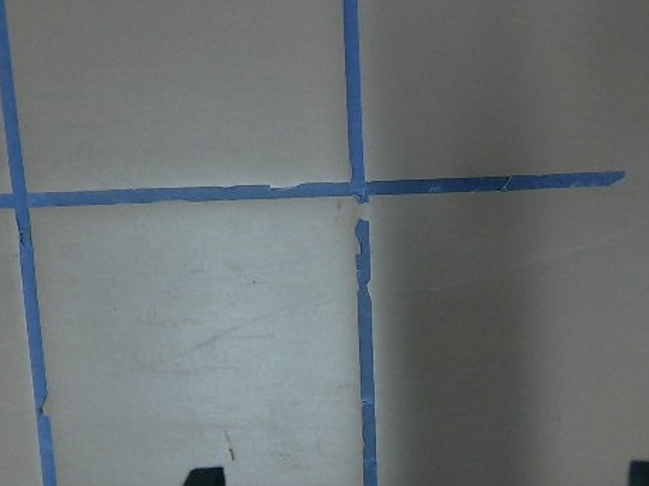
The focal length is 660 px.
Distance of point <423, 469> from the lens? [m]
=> ~0.488 m.
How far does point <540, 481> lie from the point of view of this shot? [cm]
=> ~48.2 cm.
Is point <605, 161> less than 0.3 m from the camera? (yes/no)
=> No.
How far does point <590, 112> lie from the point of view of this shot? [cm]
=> ~44.2 cm.
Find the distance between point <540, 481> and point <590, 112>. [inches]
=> ~10.8 in.
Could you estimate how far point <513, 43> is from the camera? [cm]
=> ~44.0 cm.
